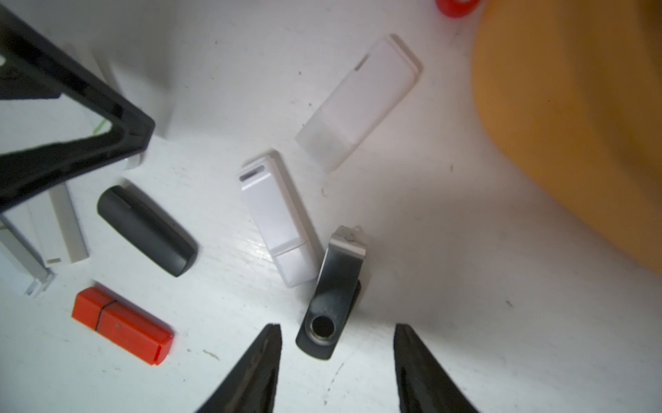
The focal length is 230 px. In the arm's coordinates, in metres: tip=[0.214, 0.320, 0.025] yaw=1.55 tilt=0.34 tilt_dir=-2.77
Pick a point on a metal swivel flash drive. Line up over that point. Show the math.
Metal swivel flash drive: pixel (333, 289)
Where the gripper would land: (334, 322)
Error right in the image ≈ 0.000 m
Error up in the image ≈ 0.015 m
Image right, in the arm's axes = (cos(yaw), sin(yaw)) = (cos(1.55), sin(1.55)) = (0.021, 1.000)
Image up, in the arm's axes = (-sin(yaw), cos(yaw)) = (-1.000, 0.021)
Move = error right × image right + error up × image up = 0.000 × (0.021, 1.000) + 0.015 × (-1.000, 0.021) = (-0.015, 0.000) m
New position = tip + move = (0.214, 0.320) + (-0.015, 0.000) = (0.199, 0.320) m
Length of the move = √((-0.015)² + 0.000²) = 0.015 m
Already lined up (within 0.02 m)? 0.015 < 0.02, so yes
